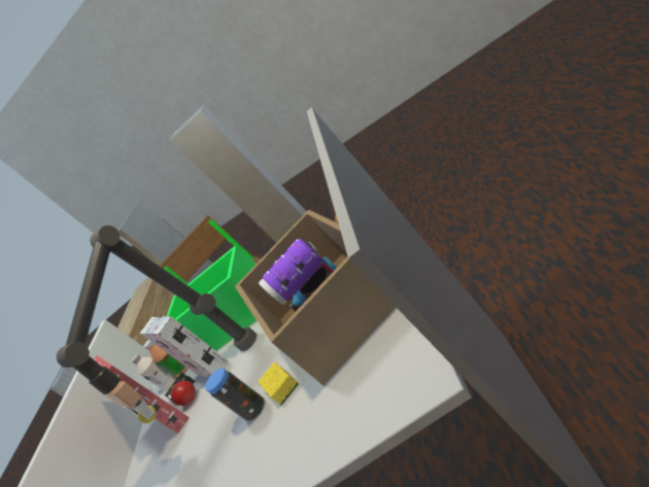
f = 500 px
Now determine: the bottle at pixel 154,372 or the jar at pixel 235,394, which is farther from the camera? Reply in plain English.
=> the bottle
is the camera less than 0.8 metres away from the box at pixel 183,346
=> no
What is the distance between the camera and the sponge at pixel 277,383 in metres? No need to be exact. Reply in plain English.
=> Its depth is about 1.16 metres.
